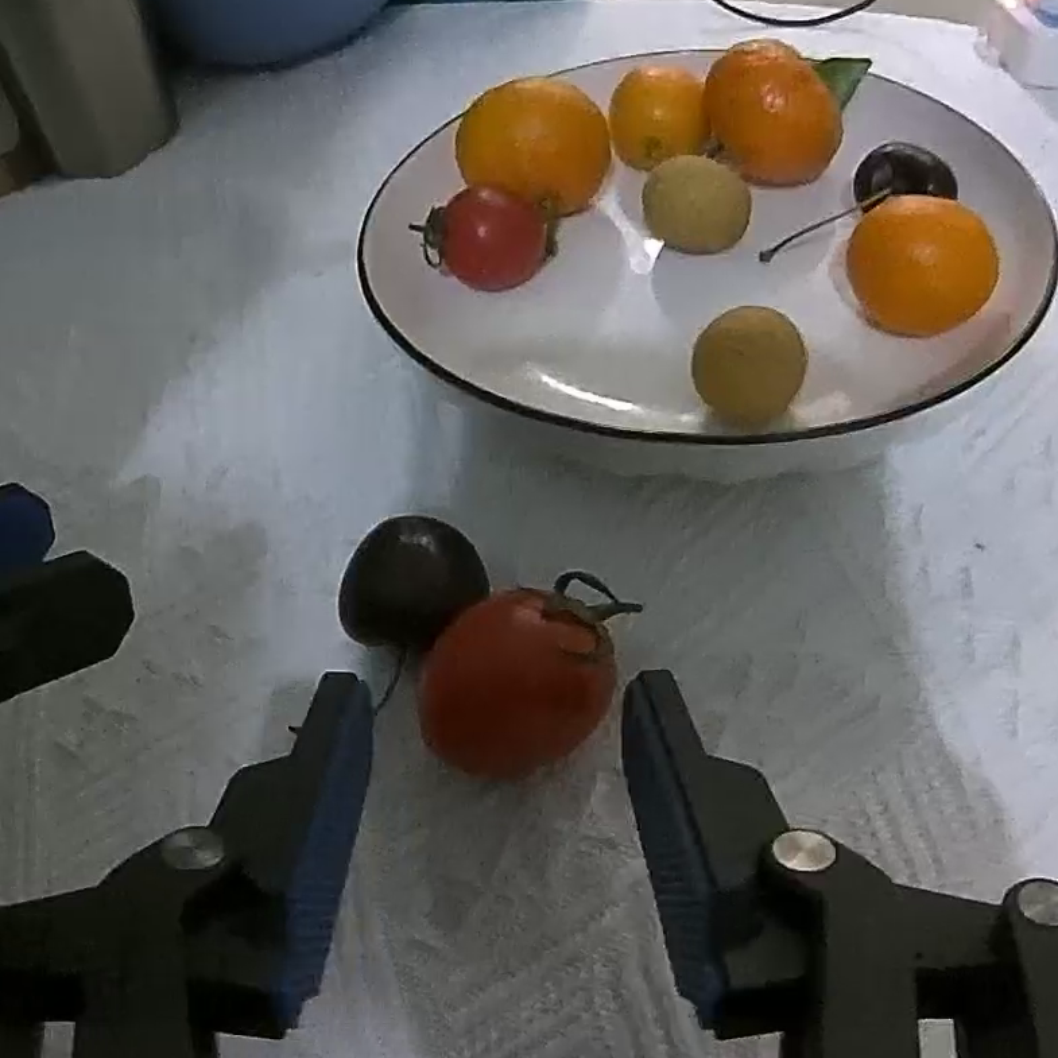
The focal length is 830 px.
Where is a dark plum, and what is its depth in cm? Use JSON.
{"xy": [411, 580], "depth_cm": 14.5}
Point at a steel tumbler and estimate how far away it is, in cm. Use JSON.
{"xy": [61, 27], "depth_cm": 28.1}
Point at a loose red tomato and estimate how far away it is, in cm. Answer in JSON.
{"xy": [519, 701], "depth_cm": 12.3}
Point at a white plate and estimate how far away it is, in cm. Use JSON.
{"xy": [601, 318], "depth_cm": 20.3}
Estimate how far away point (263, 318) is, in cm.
23.9
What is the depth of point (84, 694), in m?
0.17
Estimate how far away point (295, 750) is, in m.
0.09
